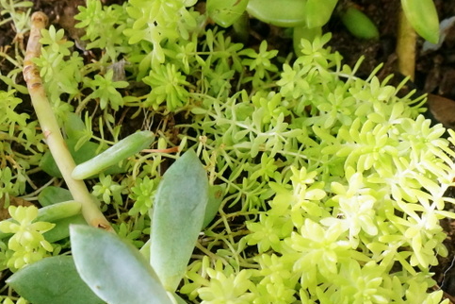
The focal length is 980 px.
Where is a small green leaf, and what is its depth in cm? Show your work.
Pixel: (177, 218)
Opposite edges: (165, 288), (190, 152)
Size in the image = sqrt((190 - 165)^2 + (288 - 152)^2) = 138 px
Real size: about 3.6 cm
Distance from the camera = focal length * real size / size in the image = 980 * 3.6 / 138 = 25.6 cm
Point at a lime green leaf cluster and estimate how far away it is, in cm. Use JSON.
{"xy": [329, 200], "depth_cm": 27.4}
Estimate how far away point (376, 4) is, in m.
0.350
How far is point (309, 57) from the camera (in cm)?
30.0
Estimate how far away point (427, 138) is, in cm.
26.5
